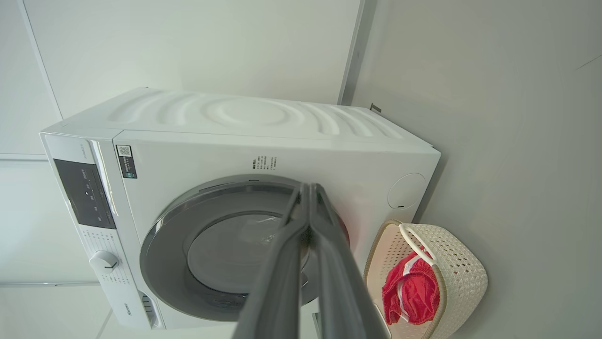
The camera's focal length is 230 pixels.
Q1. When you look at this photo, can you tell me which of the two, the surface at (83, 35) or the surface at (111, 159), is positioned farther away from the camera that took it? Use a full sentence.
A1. Seen from the camera, of the surface at (83, 35) and the surface at (111, 159) the further one is the surface at (83, 35).

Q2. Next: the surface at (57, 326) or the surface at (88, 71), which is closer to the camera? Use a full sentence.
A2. Between the surface at (57, 326) and the surface at (88, 71), the lens is nearest to the surface at (88, 71).

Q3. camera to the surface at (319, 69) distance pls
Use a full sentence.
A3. The surface at (319, 69) is at a depth of 0.822 metres.

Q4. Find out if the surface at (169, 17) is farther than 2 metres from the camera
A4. No

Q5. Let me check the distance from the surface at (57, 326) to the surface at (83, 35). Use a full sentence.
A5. As the crow flies, the surface at (57, 326) to the surface at (83, 35) is 1.060 metres.

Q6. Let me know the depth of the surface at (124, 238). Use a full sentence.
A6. The camera depth at the surface at (124, 238) is 0.387 metres.

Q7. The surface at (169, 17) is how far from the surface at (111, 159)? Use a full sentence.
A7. Measured in 3D, the distance from the surface at (111, 159) to the surface at (169, 17) is 0.589 metres.

